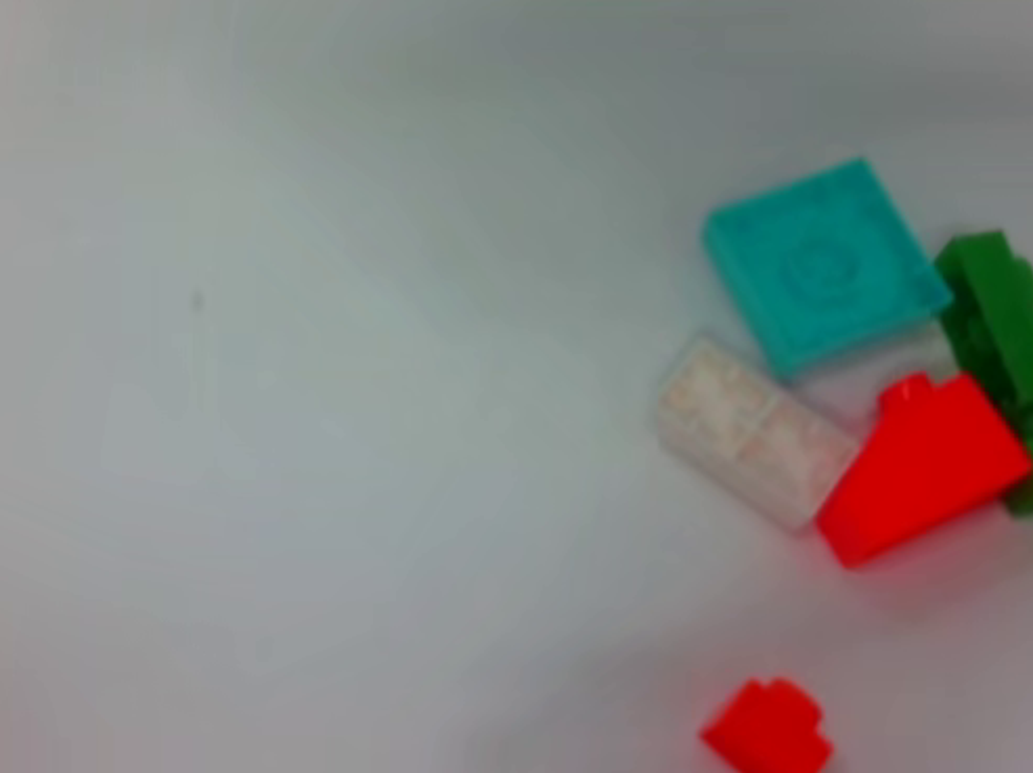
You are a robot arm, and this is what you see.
Length of the red block @ [941, 455] (longest side)? Reply in plain English.
3 centimeters or so.
What's the distance from my viewpoint to the red block @ [941, 455]? Reply in plain English.
Roughly 21 centimeters from the viewpoint.
